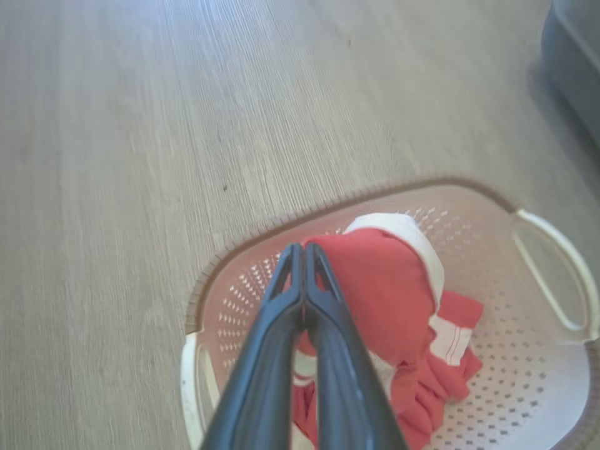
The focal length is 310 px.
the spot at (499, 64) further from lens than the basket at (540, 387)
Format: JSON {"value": true}
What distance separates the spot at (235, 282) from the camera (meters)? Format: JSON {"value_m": 0.263}
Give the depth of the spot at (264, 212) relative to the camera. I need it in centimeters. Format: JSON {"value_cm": 42.2}
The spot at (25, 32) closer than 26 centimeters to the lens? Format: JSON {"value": false}
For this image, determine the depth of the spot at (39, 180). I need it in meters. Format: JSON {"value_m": 0.432}
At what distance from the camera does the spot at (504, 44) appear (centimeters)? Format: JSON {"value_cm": 54.1}
